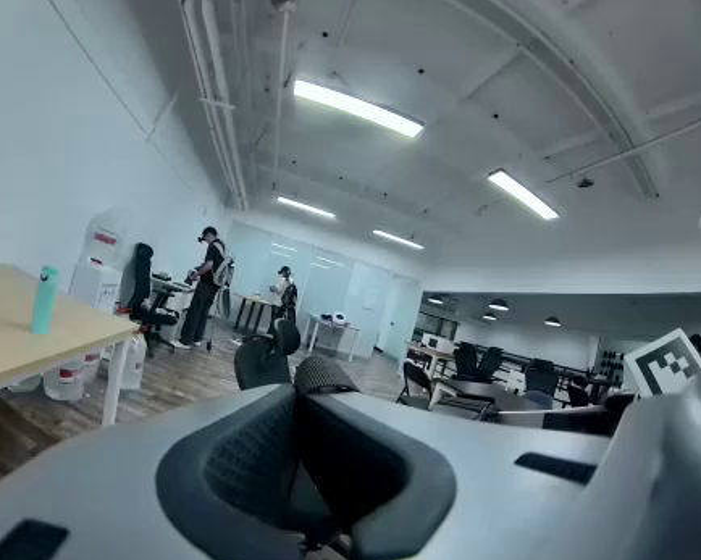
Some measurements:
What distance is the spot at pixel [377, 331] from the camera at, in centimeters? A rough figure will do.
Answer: around 602 cm
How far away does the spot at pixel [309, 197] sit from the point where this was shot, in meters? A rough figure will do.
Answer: around 5.82 m
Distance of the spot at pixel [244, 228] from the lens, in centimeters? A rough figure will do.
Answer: around 532 cm
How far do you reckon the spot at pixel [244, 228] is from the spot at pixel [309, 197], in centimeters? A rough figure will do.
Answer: around 178 cm
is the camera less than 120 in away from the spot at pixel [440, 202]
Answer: no
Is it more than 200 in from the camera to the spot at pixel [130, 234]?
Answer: no
